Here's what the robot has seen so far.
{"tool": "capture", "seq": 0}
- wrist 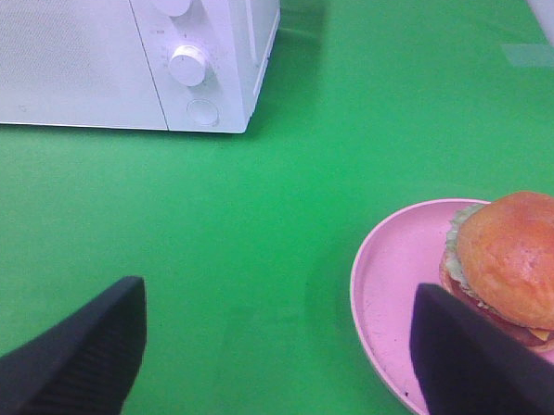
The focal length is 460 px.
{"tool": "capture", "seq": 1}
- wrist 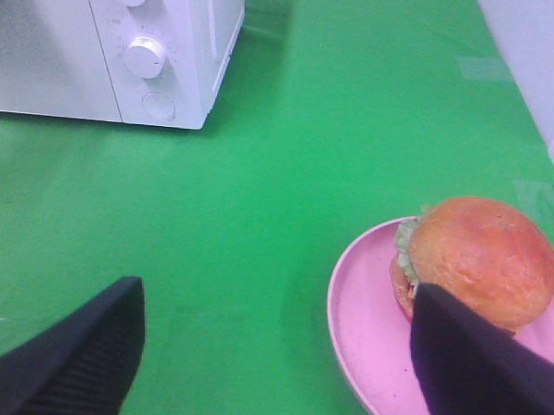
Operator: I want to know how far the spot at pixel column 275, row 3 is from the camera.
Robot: around 75.6cm
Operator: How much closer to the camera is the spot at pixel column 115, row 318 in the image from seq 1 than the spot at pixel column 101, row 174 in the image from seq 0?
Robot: 42.0cm
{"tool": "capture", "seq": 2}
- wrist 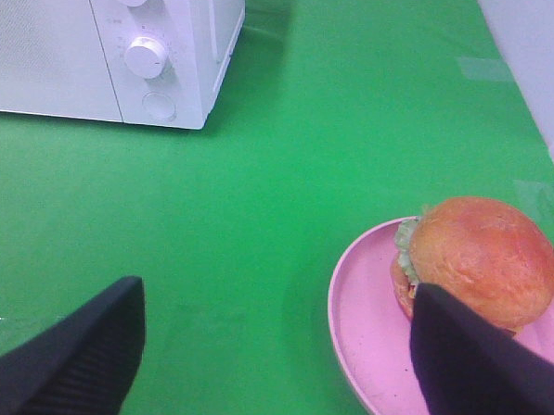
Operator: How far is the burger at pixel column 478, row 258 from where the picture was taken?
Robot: around 30.4cm
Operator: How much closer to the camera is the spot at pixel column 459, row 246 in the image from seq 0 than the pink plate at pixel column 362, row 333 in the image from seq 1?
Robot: 5.1cm
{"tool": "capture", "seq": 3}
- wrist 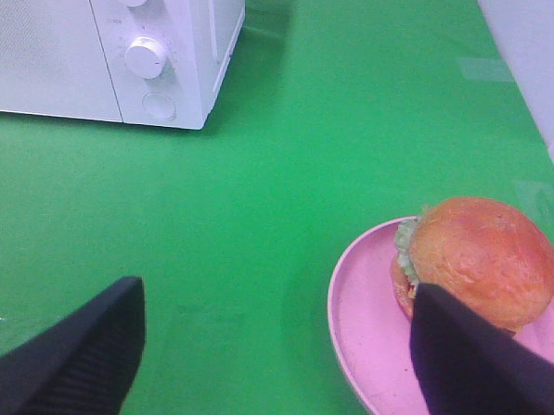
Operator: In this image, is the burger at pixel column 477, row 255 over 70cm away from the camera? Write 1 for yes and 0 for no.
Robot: 0
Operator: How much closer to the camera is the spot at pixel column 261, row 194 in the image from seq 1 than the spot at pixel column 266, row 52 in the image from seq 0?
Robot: 13.5cm
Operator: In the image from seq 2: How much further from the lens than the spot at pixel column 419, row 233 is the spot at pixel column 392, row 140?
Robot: around 19.1cm
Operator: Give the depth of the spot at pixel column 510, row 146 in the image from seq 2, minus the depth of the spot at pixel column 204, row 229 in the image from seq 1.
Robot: 9.0cm
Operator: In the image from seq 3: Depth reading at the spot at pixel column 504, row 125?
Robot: around 55.8cm
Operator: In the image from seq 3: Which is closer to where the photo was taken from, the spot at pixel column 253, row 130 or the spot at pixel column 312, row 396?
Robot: the spot at pixel column 312, row 396
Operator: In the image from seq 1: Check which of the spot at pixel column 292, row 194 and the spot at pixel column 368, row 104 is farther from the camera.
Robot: the spot at pixel column 368, row 104
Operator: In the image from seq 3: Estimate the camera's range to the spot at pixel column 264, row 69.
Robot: around 62.7cm
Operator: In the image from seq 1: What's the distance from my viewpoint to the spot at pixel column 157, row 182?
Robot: around 48.2cm
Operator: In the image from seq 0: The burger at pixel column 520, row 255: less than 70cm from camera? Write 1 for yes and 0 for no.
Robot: 1
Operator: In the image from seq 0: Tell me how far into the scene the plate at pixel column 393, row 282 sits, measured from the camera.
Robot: around 39.1cm
